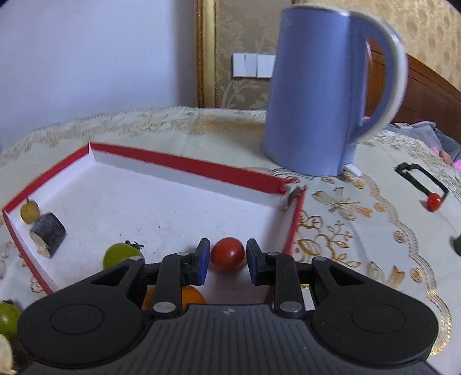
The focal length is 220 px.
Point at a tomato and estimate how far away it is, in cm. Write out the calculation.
Position in the image: (228, 253)
Edge pixels: (214, 245), (242, 262)
Span in pixels = sqrt((242 - 214)**2 + (262 - 245)**2) = 33 px
Physical span ~ 2.3 cm
Depth = focal length * physical span / span in pixels = 220 * 2.3 / 33 = 15.3 cm
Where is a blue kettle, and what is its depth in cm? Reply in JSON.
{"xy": [314, 129], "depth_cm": 24.4}
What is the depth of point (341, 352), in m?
0.035
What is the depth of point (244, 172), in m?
0.215
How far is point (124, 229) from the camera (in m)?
0.195
